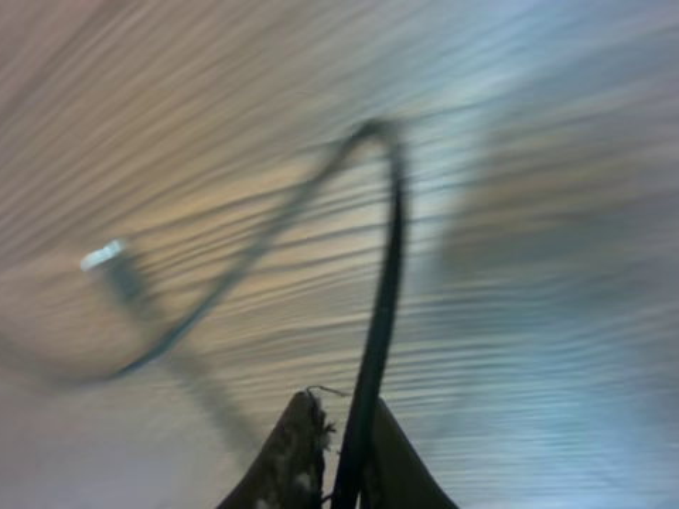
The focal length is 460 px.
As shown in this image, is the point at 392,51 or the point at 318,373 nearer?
the point at 392,51

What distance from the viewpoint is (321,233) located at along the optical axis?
0.19 metres

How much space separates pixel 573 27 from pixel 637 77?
0.080 ft

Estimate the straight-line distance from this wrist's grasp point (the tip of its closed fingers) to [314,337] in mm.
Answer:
105

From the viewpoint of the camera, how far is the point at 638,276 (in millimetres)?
149

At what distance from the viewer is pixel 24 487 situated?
1.020ft

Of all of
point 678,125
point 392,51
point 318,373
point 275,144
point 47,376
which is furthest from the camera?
point 47,376

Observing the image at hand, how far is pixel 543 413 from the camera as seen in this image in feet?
0.56

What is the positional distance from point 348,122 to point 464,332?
0.09 m

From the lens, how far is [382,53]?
0.16 m

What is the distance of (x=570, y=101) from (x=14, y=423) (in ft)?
1.17

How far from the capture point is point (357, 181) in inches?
6.89

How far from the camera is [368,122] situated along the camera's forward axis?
0.17 m

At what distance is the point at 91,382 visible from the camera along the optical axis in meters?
0.26

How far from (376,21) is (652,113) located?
0.305 feet

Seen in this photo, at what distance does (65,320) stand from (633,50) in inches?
11.15

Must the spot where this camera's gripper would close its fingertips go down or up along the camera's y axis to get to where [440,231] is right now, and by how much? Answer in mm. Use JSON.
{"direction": "up", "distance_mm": 43}

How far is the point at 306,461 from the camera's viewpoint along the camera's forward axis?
0.07 m

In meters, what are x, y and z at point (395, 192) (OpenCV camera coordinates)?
(0.021, -0.023, 0.171)

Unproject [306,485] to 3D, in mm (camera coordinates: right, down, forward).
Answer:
(-4, 31, 61)

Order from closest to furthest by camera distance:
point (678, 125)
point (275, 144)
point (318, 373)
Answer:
point (678, 125), point (275, 144), point (318, 373)

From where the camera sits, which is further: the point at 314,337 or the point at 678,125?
the point at 314,337

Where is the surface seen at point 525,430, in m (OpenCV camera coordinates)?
(0.072, 0.068, 0.176)

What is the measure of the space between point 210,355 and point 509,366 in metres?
0.14

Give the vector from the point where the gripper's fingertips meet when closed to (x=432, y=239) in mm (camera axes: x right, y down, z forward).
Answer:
(33, -40, 75)

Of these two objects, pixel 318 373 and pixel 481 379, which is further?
pixel 318 373

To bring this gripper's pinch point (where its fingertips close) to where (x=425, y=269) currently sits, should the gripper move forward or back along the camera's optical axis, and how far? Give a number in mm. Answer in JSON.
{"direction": "forward", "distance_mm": 79}
